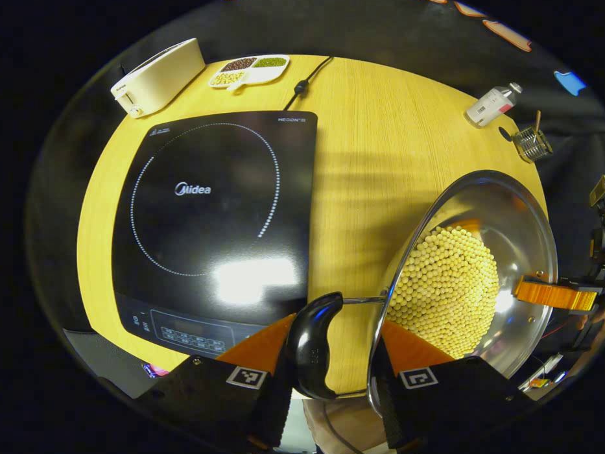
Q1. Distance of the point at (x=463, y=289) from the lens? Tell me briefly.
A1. Approximately 15.4 centimeters.

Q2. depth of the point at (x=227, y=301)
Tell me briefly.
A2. It's about 19.1 centimeters away.

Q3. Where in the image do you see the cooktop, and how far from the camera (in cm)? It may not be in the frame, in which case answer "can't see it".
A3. (x=211, y=216), 20.5 centimeters

